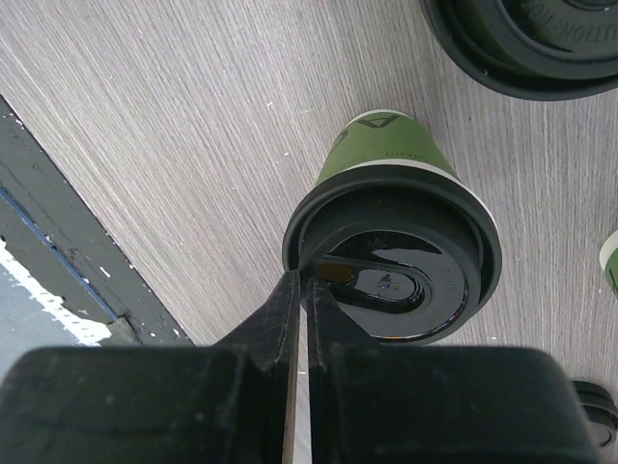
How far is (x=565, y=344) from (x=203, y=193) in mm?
339

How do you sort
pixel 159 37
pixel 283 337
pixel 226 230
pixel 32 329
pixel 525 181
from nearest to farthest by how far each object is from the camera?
pixel 283 337, pixel 159 37, pixel 525 181, pixel 226 230, pixel 32 329

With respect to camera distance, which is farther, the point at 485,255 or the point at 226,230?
the point at 226,230

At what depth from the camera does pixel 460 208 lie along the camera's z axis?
13.4cm

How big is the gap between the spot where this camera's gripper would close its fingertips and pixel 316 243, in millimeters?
17

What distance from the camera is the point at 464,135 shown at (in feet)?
0.773

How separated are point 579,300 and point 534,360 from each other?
1.105 feet

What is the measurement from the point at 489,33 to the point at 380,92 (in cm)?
13.3

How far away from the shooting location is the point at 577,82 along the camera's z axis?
111mm

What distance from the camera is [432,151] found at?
0.174 metres

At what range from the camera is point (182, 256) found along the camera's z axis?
324mm

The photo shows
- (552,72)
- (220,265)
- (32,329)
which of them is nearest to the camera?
(552,72)

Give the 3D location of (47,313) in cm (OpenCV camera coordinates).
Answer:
(-27.2, 8.5, 38.8)

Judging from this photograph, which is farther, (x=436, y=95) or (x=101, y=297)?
(x=101, y=297)

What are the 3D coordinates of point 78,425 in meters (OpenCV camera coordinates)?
(-0.019, 0.016, 0.030)

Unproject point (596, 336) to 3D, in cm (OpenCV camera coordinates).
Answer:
(24.8, 9.1, 32.5)

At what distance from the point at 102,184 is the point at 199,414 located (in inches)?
11.93

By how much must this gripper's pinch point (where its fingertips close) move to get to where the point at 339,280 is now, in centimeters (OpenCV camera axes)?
(1.4, 0.2, 0.3)

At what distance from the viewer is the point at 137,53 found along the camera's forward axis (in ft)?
0.748

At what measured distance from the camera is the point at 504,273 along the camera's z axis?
296 mm

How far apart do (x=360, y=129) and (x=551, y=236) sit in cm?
17.2

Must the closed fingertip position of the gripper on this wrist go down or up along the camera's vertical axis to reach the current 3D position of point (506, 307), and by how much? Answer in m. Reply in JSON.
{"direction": "down", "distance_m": 0.046}

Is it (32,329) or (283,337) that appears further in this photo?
(32,329)

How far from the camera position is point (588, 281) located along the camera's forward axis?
11.47 inches

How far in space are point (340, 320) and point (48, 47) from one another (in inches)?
10.18

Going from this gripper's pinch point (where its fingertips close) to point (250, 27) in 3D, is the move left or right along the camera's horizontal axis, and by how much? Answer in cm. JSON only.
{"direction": "left", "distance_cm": 3.1}

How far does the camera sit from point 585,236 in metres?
0.268
